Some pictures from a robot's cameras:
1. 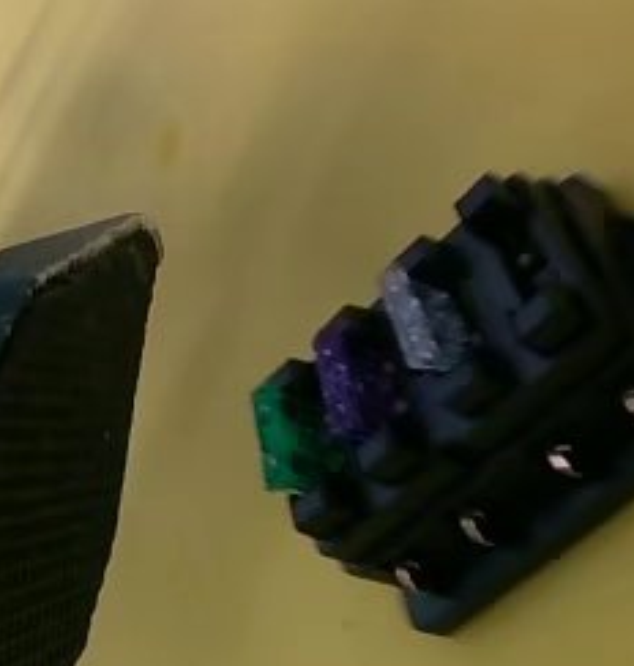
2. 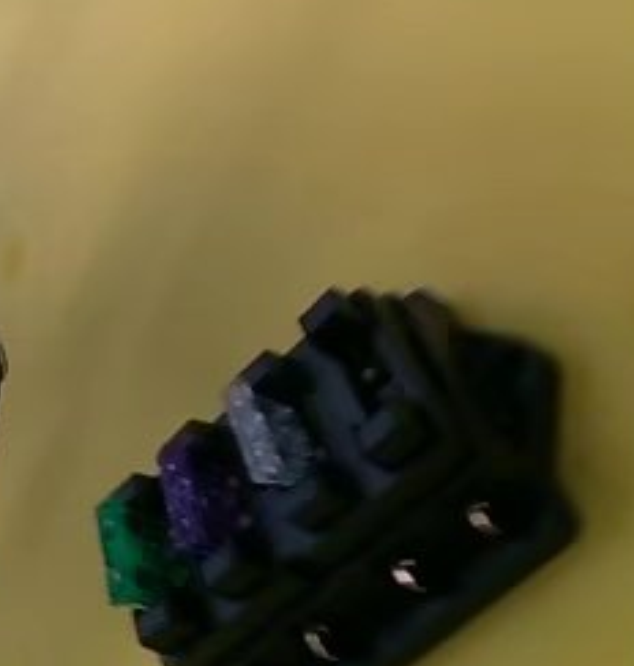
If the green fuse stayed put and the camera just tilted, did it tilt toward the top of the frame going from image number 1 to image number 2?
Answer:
yes
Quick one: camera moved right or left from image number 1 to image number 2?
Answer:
right
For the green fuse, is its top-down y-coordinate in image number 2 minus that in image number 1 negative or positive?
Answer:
positive
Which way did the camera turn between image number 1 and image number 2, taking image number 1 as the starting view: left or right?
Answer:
right
